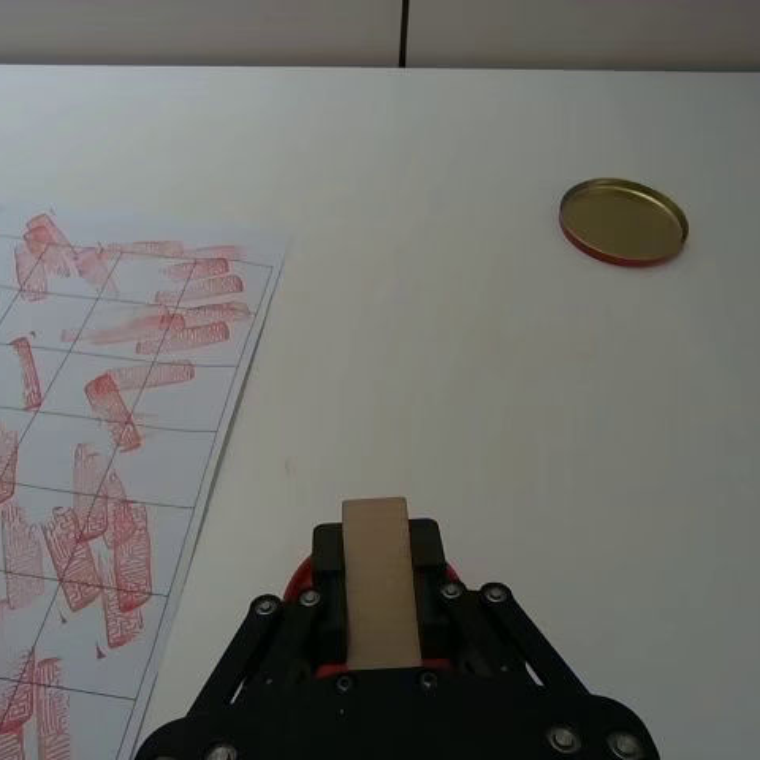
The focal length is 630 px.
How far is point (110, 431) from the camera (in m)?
0.250
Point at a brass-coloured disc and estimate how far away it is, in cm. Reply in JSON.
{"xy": [623, 222], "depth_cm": 32.1}
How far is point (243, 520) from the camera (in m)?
0.228
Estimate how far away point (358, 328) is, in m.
0.282
